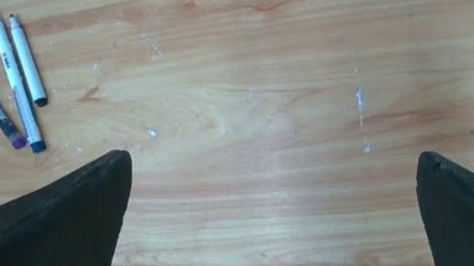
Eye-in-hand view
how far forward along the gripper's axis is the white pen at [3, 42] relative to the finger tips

Approximately 0.219 metres.

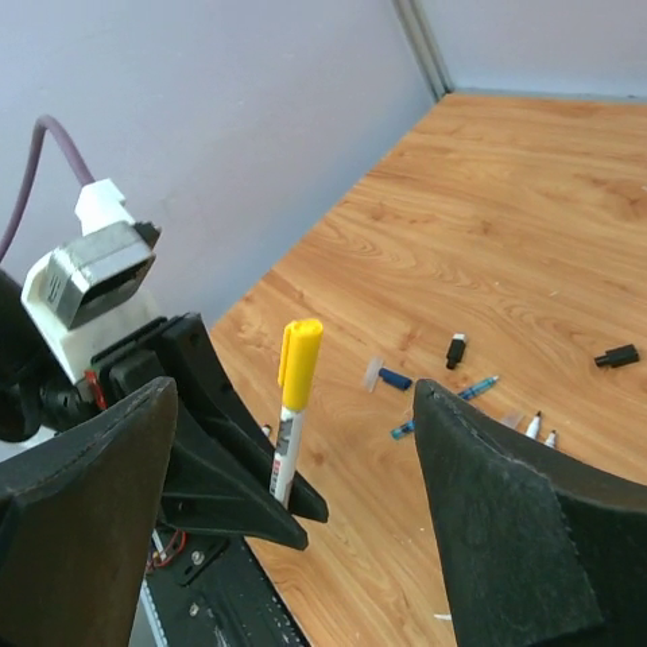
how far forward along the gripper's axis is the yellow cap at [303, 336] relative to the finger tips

Approximately 0.041 metres.

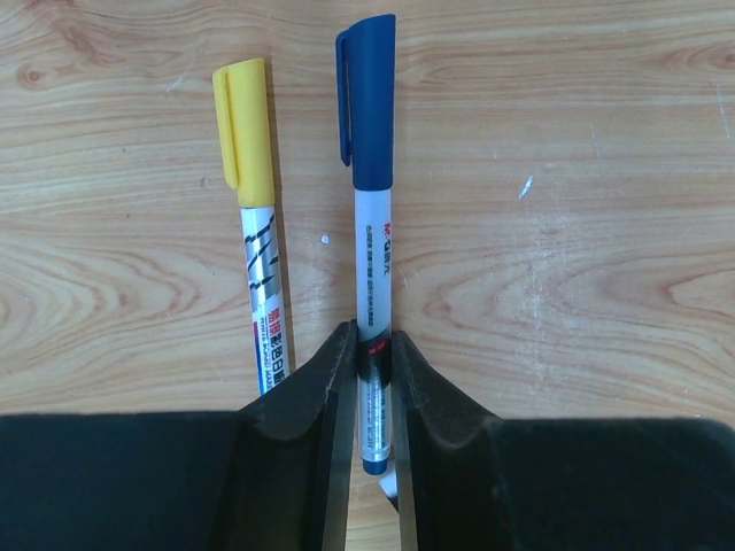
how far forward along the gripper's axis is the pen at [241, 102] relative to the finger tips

Approximately 0.036 metres.

